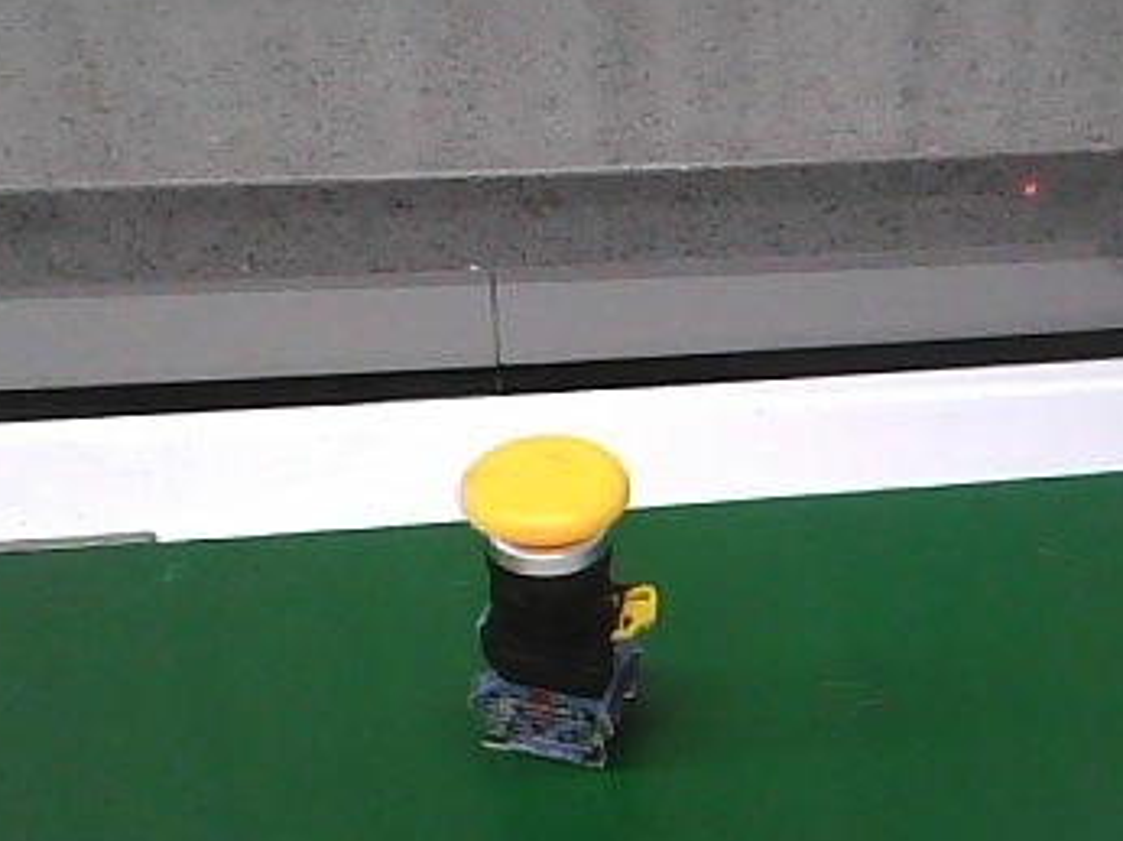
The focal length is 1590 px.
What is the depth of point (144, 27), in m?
0.685
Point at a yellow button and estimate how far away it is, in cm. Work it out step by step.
Pixel: (540, 491)
Edge pixels: (462, 493), (628, 493)
Span in pixels = 628 − 462 = 166 px
Physical span ≈ 3.6 cm
Distance from the camera = focal length × physical span / span in pixels = 1590 × 3.6 / 166 = 34.5 cm
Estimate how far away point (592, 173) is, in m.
0.582
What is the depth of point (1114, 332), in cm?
66.4
